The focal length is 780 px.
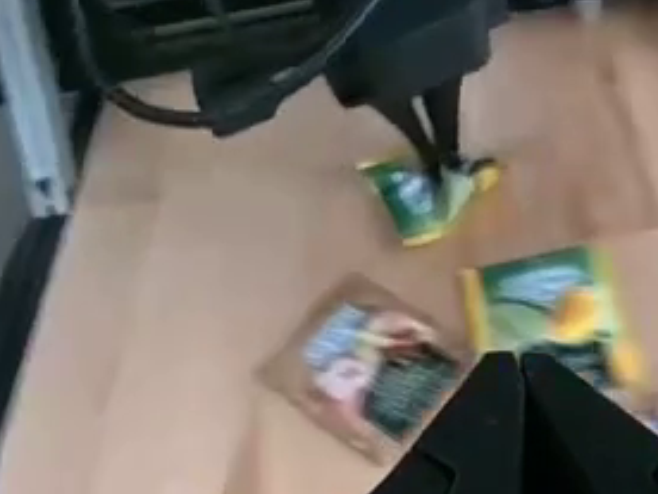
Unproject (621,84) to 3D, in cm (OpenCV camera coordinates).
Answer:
(15.9, -8.9, 40.0)

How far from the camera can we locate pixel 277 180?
42.8 cm

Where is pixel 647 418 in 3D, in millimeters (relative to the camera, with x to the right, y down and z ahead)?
(123, 67, 283)

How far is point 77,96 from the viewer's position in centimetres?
52.1

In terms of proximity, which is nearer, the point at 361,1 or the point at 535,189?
the point at 361,1

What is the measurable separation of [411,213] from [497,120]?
0.08 m

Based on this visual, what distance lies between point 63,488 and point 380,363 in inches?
5.74

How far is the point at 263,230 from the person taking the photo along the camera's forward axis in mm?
408

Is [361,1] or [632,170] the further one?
[632,170]

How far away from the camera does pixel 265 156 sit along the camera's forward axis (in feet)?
1.45

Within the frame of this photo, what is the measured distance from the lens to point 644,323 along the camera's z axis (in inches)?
12.30

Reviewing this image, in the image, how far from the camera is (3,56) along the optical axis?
45.7cm

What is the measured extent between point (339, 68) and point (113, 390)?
0.600 ft

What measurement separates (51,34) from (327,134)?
184mm

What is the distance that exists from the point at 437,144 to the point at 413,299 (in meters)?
0.08

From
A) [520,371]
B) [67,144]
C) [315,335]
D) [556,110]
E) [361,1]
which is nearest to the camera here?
[520,371]

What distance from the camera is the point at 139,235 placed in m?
0.43

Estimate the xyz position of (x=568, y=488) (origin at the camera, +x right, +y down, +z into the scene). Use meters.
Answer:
(0.023, 0.023, 0.072)

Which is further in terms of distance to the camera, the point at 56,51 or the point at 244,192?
the point at 56,51

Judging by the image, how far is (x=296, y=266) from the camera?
0.39 metres

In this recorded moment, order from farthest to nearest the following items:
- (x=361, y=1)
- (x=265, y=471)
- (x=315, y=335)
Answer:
(x=315, y=335) → (x=265, y=471) → (x=361, y=1)

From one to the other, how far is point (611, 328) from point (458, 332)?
0.07 meters

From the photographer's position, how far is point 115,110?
1.662 ft
